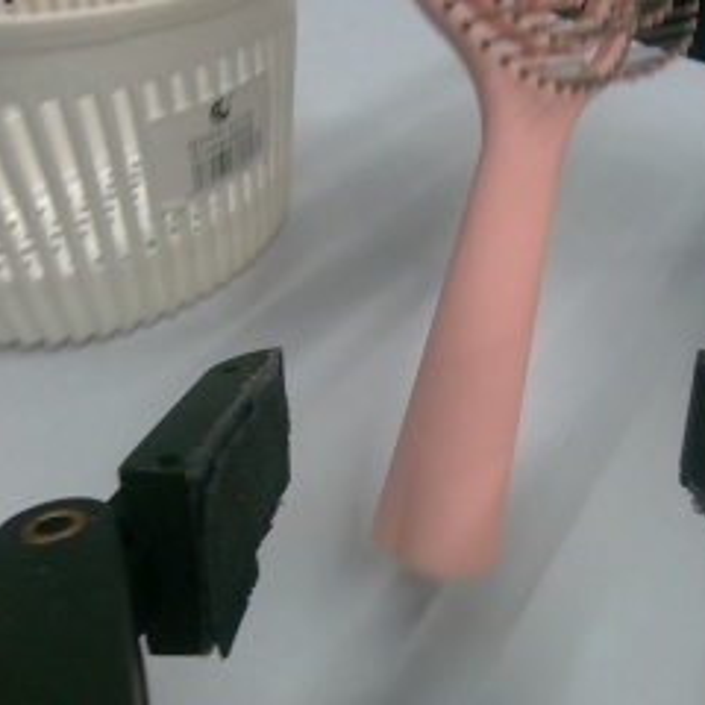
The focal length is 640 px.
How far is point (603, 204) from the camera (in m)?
0.316
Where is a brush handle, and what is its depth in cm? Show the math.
Position in the image: (447, 489)
Edge pixels: (430, 574), (512, 114)
Apparent size = √((512 − 430)² + (574 − 114)²) = 467 px
Physical size ≈ 10.2 cm
Depth = focal length × physical size / apparent size = 640 × 10.2 / 467 = 14.0 cm
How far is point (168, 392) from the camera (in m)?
0.203
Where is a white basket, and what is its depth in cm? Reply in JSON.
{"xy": [48, 136], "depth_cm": 15.7}
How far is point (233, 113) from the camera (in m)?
0.191
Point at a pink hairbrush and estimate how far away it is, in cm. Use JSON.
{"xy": [547, 51], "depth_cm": 13.7}
